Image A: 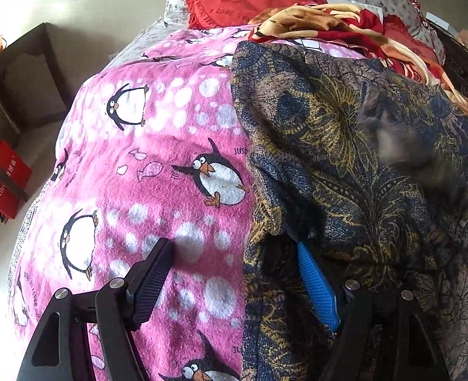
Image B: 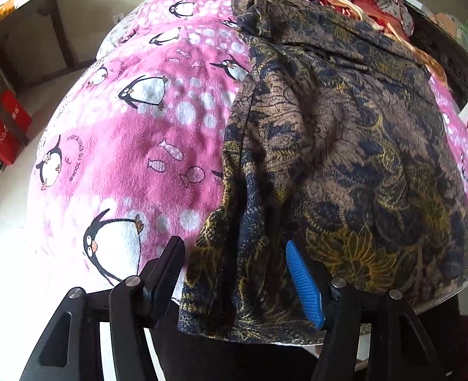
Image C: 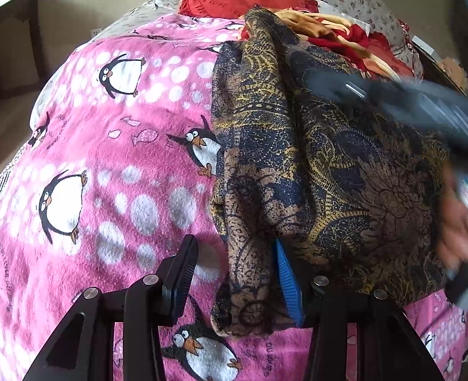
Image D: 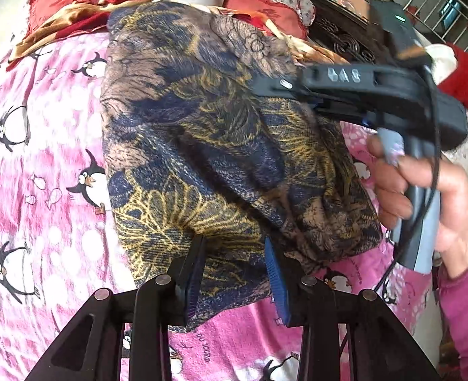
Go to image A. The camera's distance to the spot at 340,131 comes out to 13.7 centimetres.
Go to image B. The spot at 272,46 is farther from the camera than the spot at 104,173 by 9.5 centimetres.
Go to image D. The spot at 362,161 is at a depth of 29.5 centimetres.
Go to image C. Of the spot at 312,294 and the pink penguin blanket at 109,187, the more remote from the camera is the pink penguin blanket at 109,187.
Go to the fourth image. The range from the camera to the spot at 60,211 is 12.9 centimetres.
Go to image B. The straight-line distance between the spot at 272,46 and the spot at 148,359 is 31.5 centimetres.
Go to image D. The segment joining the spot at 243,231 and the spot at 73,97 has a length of 19.7 centimetres.
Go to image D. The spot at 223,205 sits 11.4 centimetres from the camera.
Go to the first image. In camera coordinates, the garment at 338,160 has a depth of 13.2 centimetres.
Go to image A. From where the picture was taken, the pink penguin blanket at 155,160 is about 14.5 centimetres away.
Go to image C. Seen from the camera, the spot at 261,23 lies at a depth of 13.2 centimetres.
